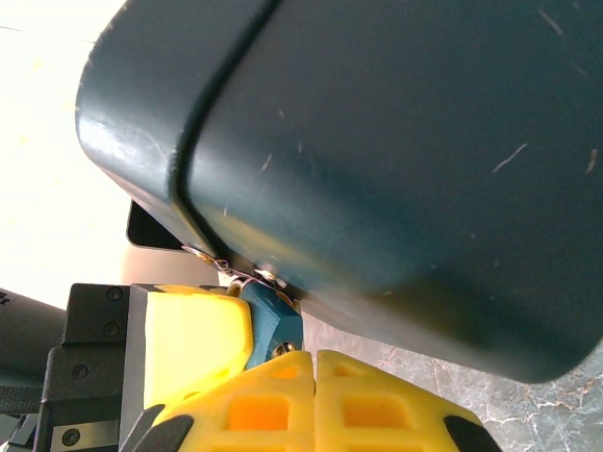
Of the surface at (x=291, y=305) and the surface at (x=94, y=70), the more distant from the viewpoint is the surface at (x=291, y=305).
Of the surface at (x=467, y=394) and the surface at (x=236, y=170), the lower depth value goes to the surface at (x=236, y=170).
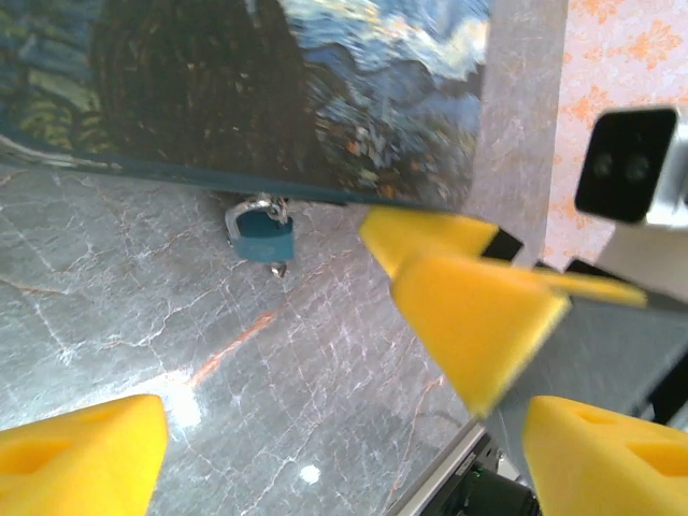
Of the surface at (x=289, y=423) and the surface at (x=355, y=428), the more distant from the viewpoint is the surface at (x=355, y=428).
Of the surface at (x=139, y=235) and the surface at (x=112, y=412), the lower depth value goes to the surface at (x=112, y=412).
